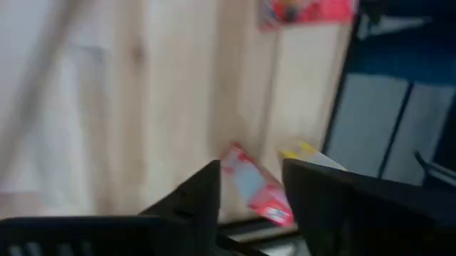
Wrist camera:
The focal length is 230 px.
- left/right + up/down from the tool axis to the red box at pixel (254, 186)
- Move 0.019 metres to the right and 0.111 metres down to align with the red box at pixel (254, 186).
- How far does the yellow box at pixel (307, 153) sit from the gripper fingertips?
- The gap is 0.321 metres.
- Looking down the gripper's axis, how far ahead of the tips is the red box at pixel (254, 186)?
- 0.154 metres from the fingertips.
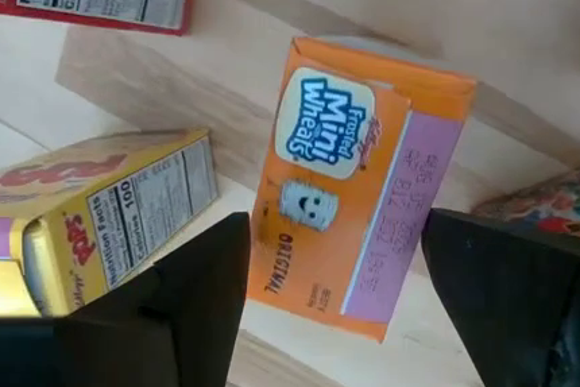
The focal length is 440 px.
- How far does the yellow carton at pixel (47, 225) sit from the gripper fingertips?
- The gap is 0.089 metres.
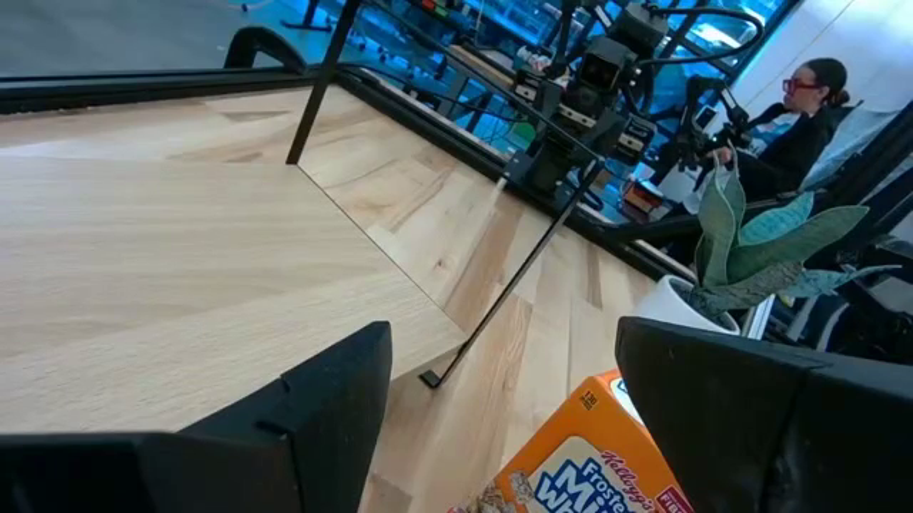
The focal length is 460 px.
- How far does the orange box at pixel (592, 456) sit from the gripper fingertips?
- The gap is 0.101 metres.
